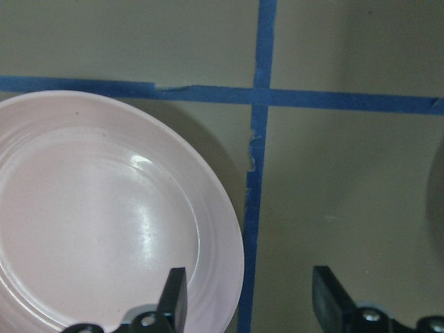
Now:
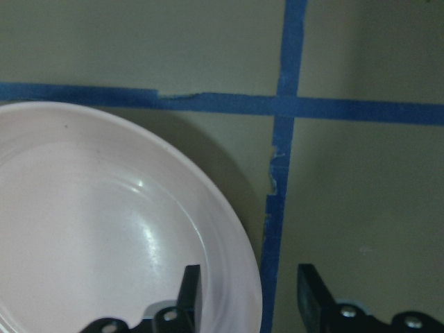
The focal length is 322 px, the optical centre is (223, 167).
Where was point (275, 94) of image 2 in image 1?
[251, 87]
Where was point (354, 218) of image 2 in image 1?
[319, 190]
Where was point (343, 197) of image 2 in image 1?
[310, 172]
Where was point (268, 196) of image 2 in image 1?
[248, 173]
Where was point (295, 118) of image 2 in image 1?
[269, 106]
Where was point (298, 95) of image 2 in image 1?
[271, 87]
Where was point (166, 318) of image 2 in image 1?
on the gripper
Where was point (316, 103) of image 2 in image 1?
[286, 93]
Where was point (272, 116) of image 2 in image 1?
[250, 105]
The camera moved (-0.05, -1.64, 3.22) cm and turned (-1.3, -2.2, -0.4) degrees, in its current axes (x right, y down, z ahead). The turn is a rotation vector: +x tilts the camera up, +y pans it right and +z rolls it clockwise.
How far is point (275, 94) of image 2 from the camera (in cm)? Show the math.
Same point in image 1: (251, 87)
Lens distortion: small
With the camera's turn undone = (251, 87) rotated by (1.3, 2.2, 0.4) degrees = (264, 79)
Parallax in y = 79 - 94 = -15 px
Pixels from centre = 79 - 167 = -88 px
Depth = (focal length * move down - pixels from centre * move ahead) / parallax = (322 * (-1.64) - (-88) * 3.22) / (-15) = (-528.08 - (-283.36)) / (-15) = -244.72 / (-15) = 16.3 cm
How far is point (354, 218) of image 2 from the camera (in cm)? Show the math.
Same point in image 1: (319, 190)
Lens distortion: small
With the camera's turn undone = (319, 190) rotated by (1.3, 2.2, 0.4) degrees = (332, 184)
Parallax in y = 184 - 218 = -34 px
Pixels from centre = 184 - 167 = 17 px
Depth = (focal length * move down - pixels from centre * move ahead) / parallax = (322 * (-1.64) - 17 * 3.22) / (-34) = (-528.08 - 54.74) / (-34) = -582.82 / (-34) = 17.1 cm
